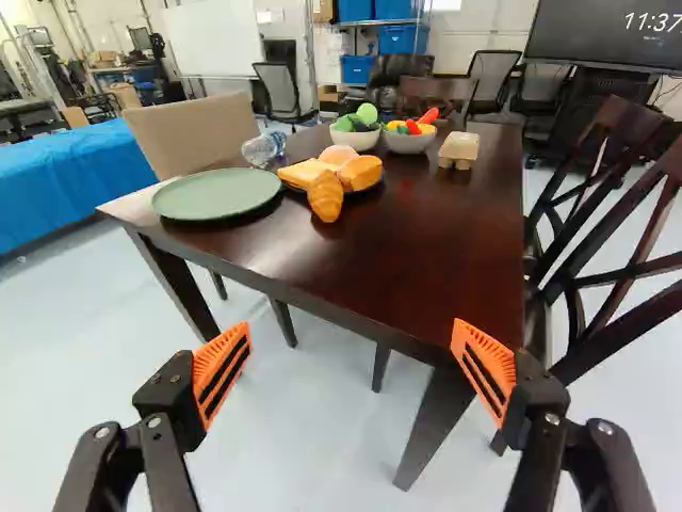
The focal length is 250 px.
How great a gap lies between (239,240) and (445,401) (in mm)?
391

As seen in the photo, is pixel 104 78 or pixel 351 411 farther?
pixel 104 78

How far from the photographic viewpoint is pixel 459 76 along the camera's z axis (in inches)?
125.98

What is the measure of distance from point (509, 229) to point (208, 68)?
17.326ft

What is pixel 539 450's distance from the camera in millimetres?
91

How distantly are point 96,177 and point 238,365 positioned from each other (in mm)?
2234

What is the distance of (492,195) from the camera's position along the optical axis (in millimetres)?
538

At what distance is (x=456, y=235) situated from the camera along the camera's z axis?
0.426 m

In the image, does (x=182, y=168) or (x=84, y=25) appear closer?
(x=182, y=168)

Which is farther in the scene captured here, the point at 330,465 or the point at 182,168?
the point at 182,168

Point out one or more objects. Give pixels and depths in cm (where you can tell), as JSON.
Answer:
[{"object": "pale bowl", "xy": [356, 141]}, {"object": "whiteboard", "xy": [213, 46], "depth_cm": 370.4}, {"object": "carton", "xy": [459, 152], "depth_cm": 63.9}, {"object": "clear bottle", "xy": [263, 149]}, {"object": "croissant", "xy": [325, 196], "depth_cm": 45.3}, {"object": "large lit screen", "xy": [607, 44], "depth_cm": 210.8}]

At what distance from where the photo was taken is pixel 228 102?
3.368 feet

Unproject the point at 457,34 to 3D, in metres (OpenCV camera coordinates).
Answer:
(1.324, -2.846, 3.088)

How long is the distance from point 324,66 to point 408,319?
4250 mm

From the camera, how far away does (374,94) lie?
289.8 cm

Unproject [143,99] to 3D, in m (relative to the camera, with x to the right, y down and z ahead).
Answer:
(-3.959, -3.184, 4.808)

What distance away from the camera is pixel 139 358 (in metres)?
1.034

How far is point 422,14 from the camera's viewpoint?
9.612ft
